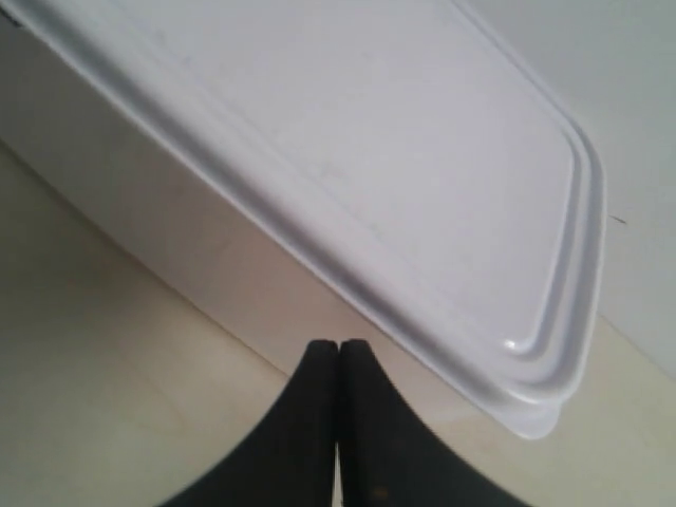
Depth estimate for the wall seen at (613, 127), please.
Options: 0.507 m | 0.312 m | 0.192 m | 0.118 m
0.192 m

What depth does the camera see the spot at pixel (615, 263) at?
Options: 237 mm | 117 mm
237 mm

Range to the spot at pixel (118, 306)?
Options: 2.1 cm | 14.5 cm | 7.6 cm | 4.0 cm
14.5 cm

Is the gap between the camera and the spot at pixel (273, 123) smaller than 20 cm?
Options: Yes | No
Yes

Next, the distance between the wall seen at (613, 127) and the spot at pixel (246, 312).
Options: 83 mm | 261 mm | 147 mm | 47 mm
147 mm

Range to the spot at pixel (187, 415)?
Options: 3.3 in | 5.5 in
5.5 in

